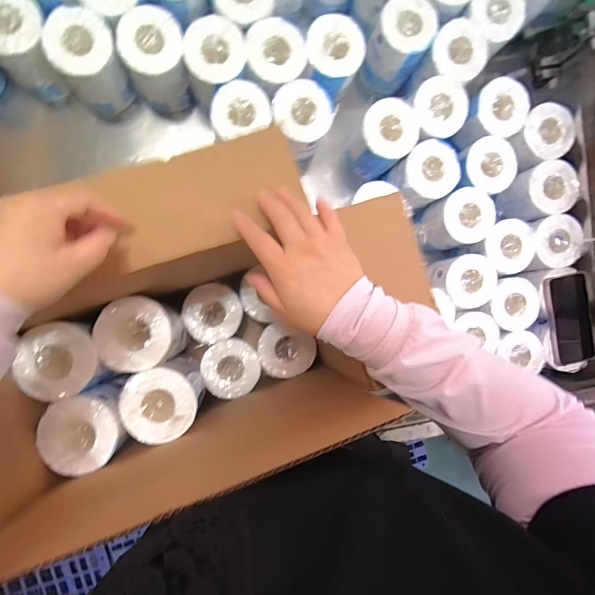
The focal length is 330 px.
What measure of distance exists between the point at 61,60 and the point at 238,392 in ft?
1.88

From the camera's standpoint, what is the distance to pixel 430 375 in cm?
28.5

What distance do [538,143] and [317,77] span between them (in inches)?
16.45

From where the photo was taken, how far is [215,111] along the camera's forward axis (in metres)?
0.56

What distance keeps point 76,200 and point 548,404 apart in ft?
1.37

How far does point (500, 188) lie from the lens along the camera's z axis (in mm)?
650

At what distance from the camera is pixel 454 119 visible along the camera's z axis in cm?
63.2

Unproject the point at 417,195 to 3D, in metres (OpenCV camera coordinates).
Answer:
(0.208, -0.173, 0.612)

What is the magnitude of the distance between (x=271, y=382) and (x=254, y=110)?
17.62 inches

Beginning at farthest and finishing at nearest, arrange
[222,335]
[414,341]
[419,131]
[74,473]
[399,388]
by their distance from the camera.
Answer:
[419,131] > [222,335] > [74,473] > [399,388] > [414,341]

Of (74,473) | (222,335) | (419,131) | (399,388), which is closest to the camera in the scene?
(399,388)

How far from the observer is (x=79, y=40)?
51.3 centimetres

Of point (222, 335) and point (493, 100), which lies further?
point (493, 100)

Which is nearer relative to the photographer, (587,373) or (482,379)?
(482,379)

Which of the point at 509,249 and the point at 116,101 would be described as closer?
the point at 116,101

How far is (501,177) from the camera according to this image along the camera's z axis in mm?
645

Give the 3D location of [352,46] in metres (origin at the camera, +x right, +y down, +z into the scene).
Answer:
(0.087, -0.407, 0.592)

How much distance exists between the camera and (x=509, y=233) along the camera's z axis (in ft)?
2.12

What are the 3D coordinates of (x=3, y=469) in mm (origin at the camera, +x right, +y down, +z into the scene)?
(-333, 196, 337)

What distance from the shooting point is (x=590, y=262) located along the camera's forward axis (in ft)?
2.17

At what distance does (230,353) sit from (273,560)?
15.08 inches

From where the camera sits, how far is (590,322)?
67.2 cm

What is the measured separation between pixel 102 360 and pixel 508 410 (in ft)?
1.49
